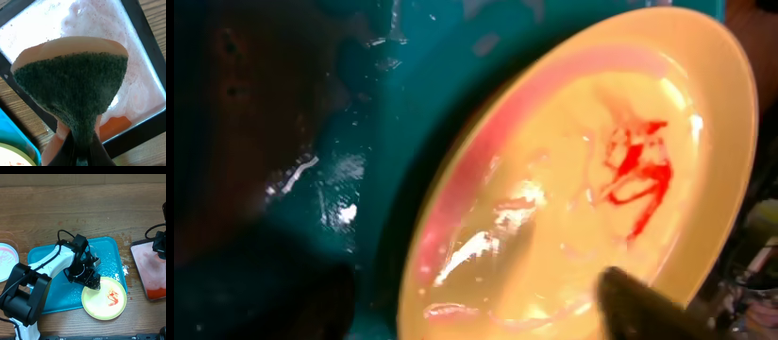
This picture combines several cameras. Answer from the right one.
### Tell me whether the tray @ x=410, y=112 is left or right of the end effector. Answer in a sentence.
The lateral correction needed for the tray @ x=410, y=112 is to the left.

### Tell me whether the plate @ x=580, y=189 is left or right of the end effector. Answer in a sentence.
The lateral correction needed for the plate @ x=580, y=189 is to the right.

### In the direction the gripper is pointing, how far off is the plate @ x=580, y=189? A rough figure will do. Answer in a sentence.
The approach depth from the fingertips to the plate @ x=580, y=189 is about 4 cm.

